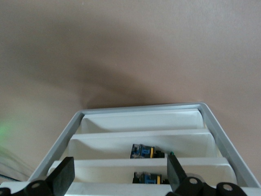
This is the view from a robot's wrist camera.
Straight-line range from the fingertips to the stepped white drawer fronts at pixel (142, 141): 12.5 cm.
